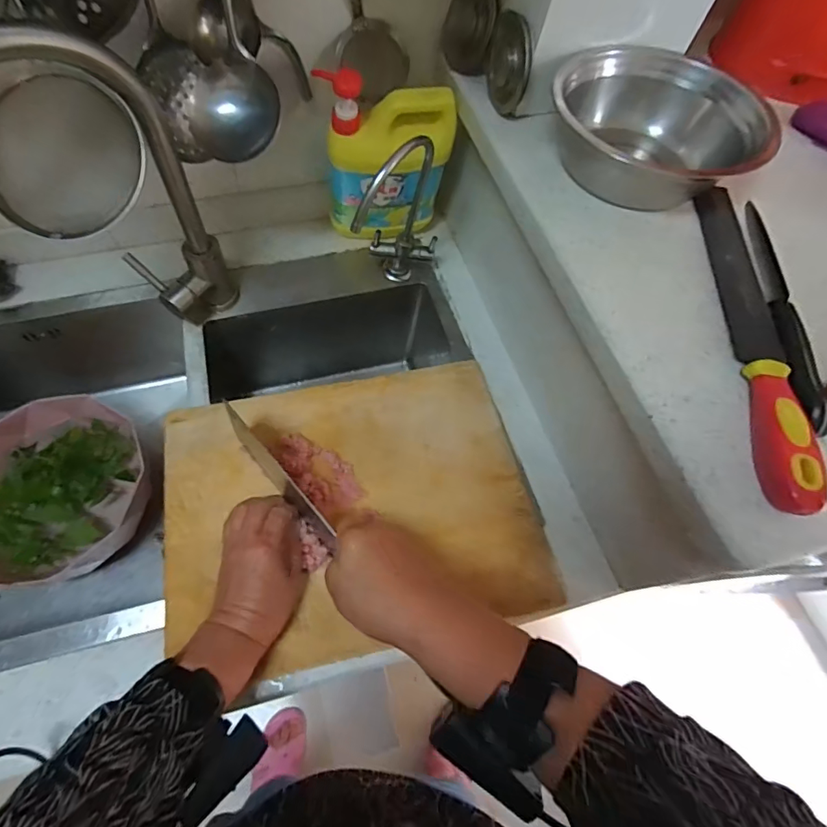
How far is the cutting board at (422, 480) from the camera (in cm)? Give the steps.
Edge pixels: (164, 631), (543, 520)
True size: about 41.2 cm
Apparent size = sqrt((543 - 164)^2 + (631 - 520)^2) = 395 px
Focal length: about 480 px
Distance = focal length * true size / apparent size = 480 * 41.2 / 395 = 50.1 cm
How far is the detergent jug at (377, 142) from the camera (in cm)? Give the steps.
Edge pixels: (353, 69), (353, 238)
True size: about 20.2 cm
Apparent size = 238 - 69 = 169 px
Distance = focal length * true size / apparent size = 480 * 20.2 / 169 = 57.4 cm
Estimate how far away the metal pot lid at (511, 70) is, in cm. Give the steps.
Edge pixels: (518, 12), (499, 115)
True size: about 10.0 cm
Apparent size = sqrt((518 - 499)^2 + (115 - 12)^2) = 105 px
Distance = focal length * true size / apparent size = 480 * 10.0 / 105 = 45.7 cm
